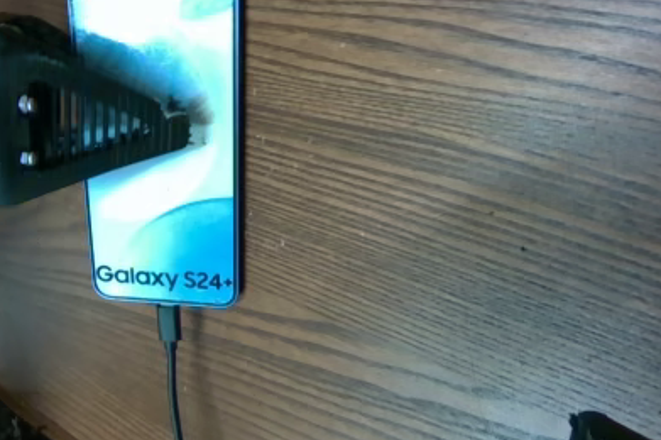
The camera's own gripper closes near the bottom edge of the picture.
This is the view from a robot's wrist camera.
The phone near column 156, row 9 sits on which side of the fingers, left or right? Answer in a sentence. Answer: In the photo, the phone near column 156, row 9 is found to the left of the gripper.
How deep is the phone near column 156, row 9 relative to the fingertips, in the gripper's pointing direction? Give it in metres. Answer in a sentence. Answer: Measured along the approach axis, the fingertips are short of the phone near column 156, row 9 by 0.187 metres.
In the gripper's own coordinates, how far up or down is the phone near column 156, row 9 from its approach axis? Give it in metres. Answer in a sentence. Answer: The up/down offset of the phone near column 156, row 9 from the tool axis, in the gripper's frame, is 0.062 metres up.
